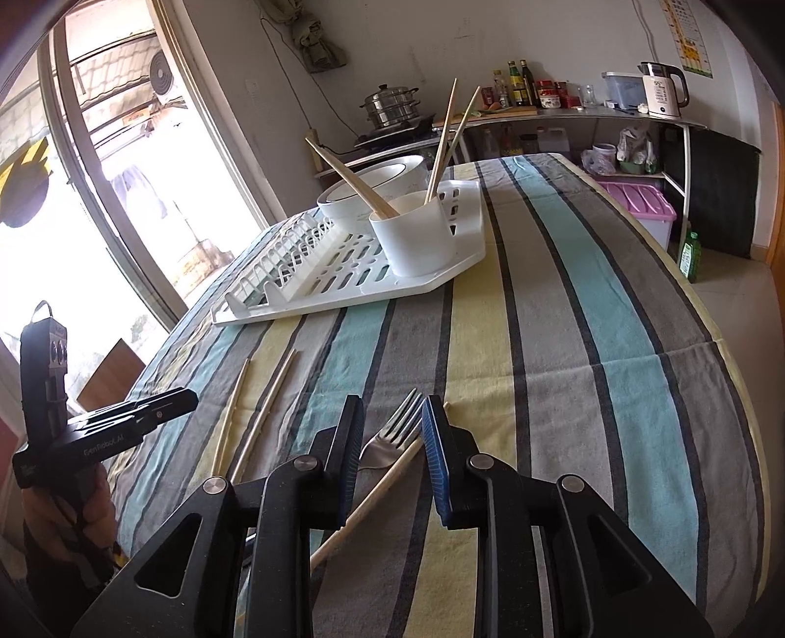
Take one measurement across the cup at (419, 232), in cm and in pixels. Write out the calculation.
Actual size ~ 6.2 cm
Edge pixels: (382, 247), (447, 223)
Size in the image = sqrt((447 - 382)**2 + (247 - 223)**2) = 69 px
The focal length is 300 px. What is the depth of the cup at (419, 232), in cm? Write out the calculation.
Distance = focal length * actual size / size in the image = 300 * 6.2 / 69 = 27.0 cm
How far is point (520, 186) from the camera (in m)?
0.384
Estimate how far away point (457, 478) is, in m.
0.074
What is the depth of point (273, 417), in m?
0.222
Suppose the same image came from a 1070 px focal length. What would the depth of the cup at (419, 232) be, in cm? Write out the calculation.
Distance = focal length * actual size / size in the image = 1070 * 6.2 / 69 = 96.1 cm
